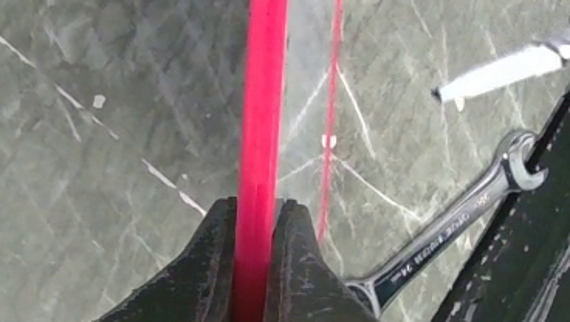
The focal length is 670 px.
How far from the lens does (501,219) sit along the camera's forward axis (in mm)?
478

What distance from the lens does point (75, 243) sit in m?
0.341

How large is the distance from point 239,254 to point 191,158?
0.266 metres

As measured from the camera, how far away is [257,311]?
0.291 ft

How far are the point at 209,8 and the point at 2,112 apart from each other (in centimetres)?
12.5

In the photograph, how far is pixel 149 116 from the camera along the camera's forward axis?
14.15 inches

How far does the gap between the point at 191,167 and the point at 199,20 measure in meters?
0.082

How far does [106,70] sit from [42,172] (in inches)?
2.42

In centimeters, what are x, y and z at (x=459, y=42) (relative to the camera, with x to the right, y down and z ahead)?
(12.1, -8.2, 46.1)

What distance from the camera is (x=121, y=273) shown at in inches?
13.86

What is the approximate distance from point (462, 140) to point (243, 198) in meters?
0.375

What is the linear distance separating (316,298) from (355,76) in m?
0.337

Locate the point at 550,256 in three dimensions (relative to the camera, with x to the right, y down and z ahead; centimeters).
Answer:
(19.7, 7.0, 49.5)

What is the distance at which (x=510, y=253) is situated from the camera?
478 millimetres

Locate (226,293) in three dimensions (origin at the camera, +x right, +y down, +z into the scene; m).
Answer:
(-0.008, 0.019, 0.098)

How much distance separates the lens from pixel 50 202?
336 millimetres

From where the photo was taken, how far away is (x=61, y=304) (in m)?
0.338

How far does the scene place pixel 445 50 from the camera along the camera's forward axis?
0.455 m
